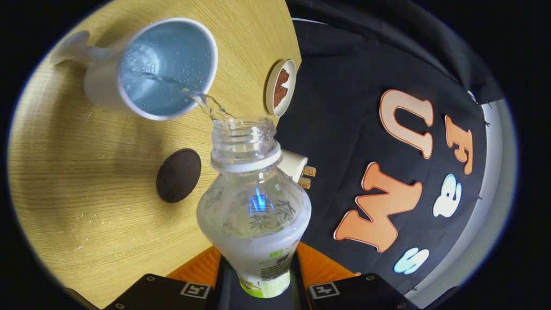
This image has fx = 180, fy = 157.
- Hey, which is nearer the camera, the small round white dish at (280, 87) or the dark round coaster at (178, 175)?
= dark round coaster
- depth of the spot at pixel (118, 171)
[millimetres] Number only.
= 169
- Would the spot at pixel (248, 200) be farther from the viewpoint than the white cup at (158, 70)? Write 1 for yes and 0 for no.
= 0
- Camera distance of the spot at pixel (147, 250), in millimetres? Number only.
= 237
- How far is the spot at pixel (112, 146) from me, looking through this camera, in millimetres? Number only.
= 151
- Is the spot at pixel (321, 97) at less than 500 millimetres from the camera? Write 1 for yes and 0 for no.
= 0
